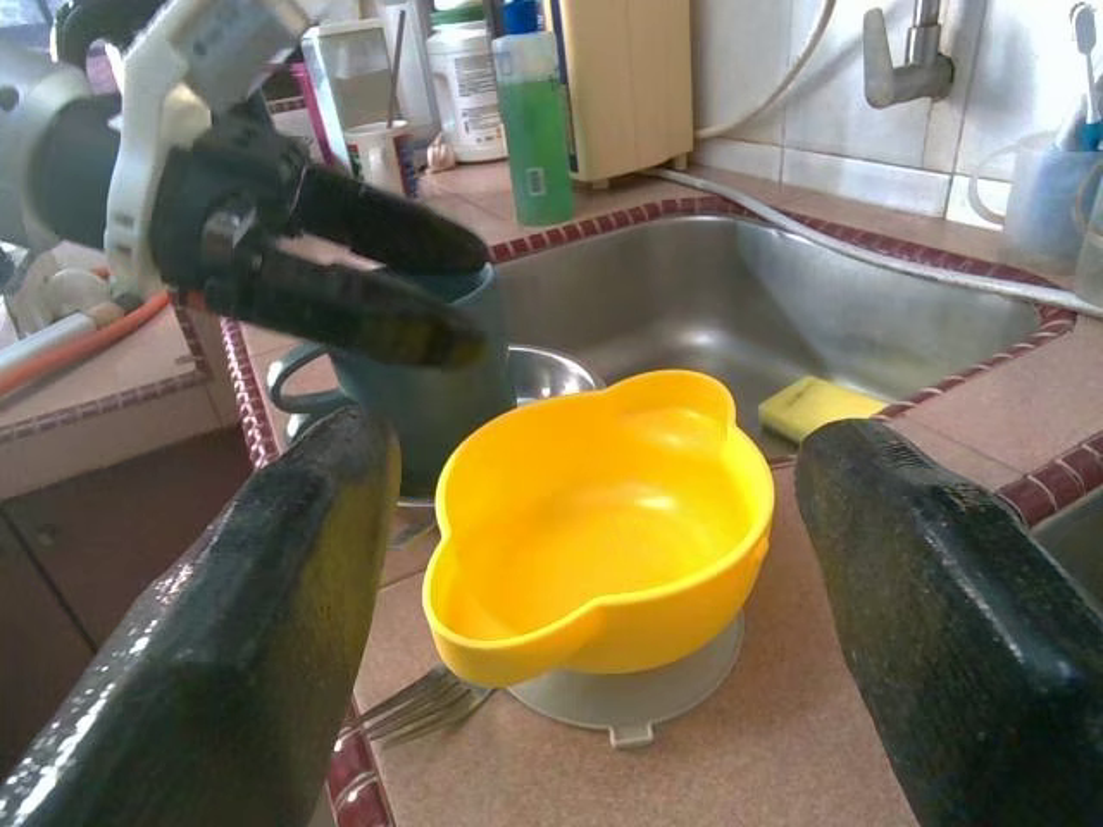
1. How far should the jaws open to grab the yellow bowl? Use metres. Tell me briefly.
In reality, the yellow bowl is 0.108 m wide.
